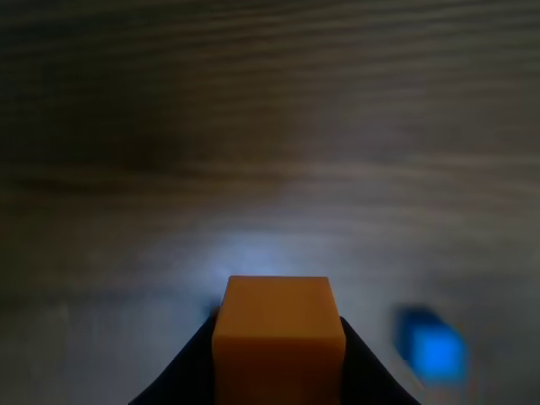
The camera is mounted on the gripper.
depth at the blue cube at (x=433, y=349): 8.3 inches
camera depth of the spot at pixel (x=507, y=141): 9.3 inches
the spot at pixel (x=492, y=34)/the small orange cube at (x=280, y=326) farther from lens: the spot at pixel (x=492, y=34)
